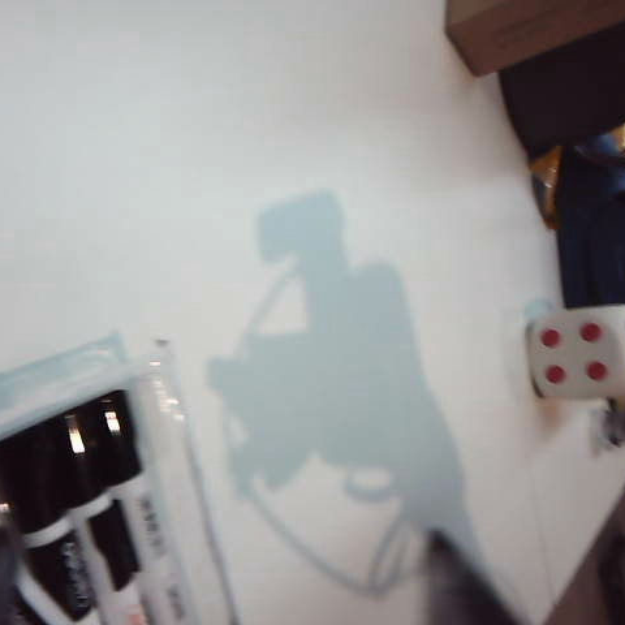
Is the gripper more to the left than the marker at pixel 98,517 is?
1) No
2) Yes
1) No
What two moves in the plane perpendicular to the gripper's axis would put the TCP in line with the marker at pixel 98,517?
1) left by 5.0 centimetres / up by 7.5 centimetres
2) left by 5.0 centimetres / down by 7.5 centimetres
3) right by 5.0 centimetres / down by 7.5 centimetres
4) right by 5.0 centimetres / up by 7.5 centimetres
2) left by 5.0 centimetres / down by 7.5 centimetres
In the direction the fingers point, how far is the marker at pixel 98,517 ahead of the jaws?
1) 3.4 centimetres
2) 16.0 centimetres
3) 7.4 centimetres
3) 7.4 centimetres
